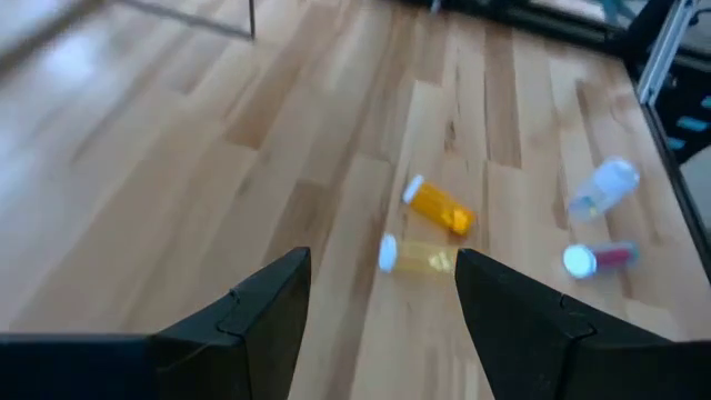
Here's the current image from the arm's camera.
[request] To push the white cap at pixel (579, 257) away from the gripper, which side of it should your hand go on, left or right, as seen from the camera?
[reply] left
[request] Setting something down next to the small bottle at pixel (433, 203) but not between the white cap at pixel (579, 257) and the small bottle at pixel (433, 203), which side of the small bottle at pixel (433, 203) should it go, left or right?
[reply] left
